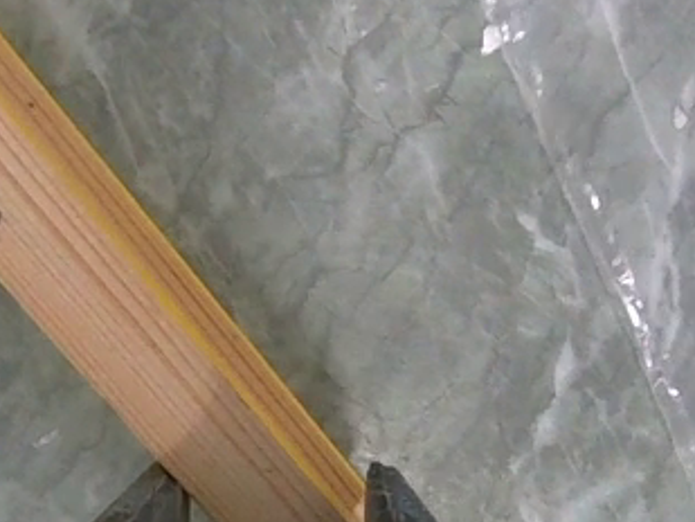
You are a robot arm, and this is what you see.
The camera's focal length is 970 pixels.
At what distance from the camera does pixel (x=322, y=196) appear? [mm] 156 mm from the camera.
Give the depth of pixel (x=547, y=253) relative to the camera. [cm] Around 16.5 cm.
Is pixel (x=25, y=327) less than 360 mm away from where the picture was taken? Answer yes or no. Yes.
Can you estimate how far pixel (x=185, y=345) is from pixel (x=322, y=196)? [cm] Best guess: 3.6 cm.
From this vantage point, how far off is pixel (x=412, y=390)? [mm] About 163 mm from the camera.
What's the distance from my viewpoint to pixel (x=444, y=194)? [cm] 16.0 cm, roughly.
